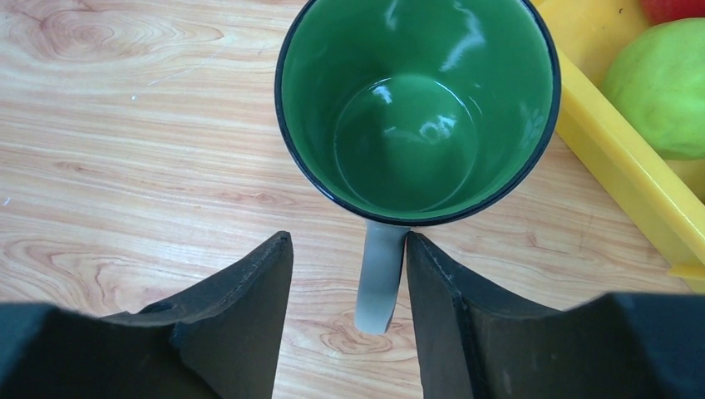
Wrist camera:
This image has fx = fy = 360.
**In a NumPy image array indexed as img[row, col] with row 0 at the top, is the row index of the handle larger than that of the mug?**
yes

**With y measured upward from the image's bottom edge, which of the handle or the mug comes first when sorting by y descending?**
the mug

